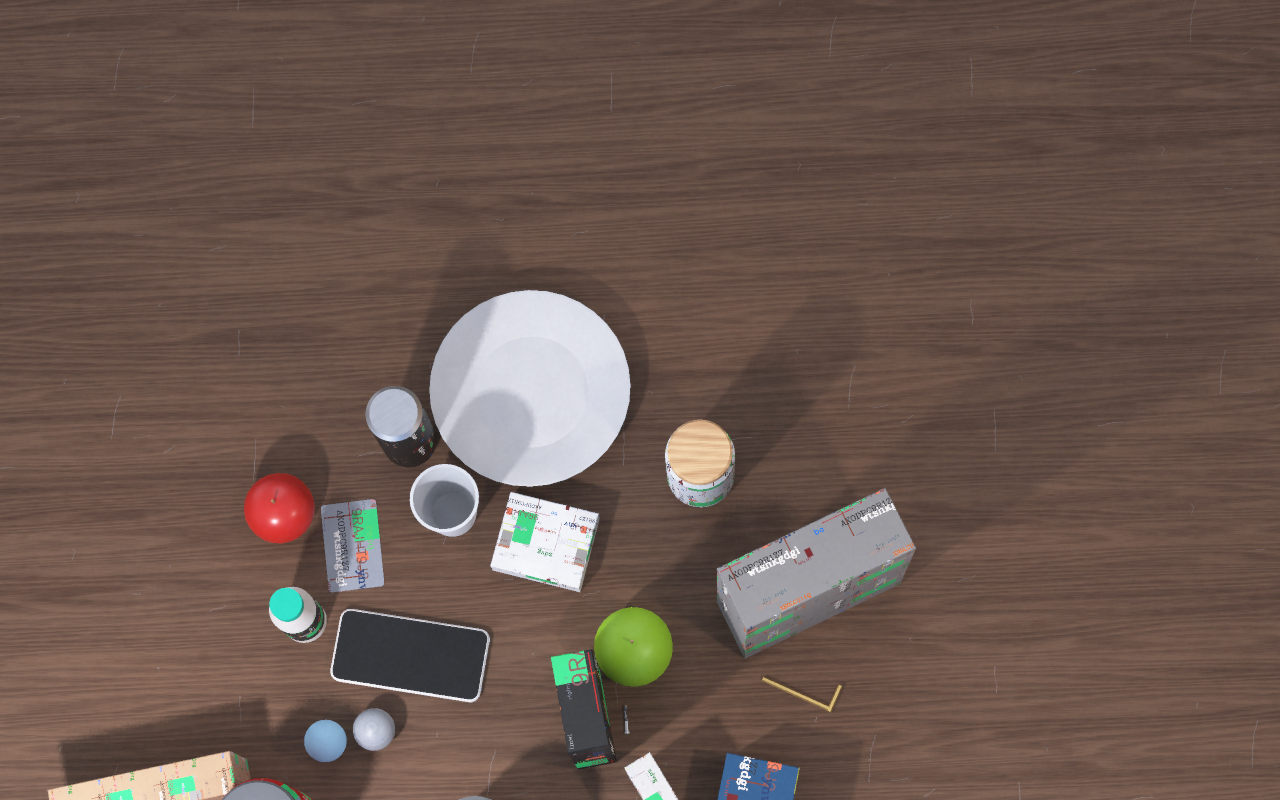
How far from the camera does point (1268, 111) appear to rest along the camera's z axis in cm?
263.8

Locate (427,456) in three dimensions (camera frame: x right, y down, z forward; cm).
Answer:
(-20.6, 5.5, 257.0)

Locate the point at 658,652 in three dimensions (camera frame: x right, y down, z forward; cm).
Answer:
(1.7, 23.6, 247.9)

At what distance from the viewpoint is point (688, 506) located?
2569 millimetres

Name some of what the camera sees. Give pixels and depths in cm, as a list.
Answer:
- card (352, 545): 257.0 cm
- can (401, 426): 245.7 cm

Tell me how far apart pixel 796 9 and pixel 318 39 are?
484mm

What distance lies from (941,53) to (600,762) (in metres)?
0.785

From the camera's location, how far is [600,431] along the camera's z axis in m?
2.572

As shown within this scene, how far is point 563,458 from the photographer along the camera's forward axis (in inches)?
101.16

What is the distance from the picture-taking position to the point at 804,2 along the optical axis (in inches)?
105.41

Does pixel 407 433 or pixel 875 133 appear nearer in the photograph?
pixel 407 433

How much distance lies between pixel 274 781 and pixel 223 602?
0.233 meters

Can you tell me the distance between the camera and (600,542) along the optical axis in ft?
8.412

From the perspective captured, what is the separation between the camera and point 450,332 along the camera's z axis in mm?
2590

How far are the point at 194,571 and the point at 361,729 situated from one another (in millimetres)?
235

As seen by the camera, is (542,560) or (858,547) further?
(542,560)

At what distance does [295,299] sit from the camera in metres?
2.626
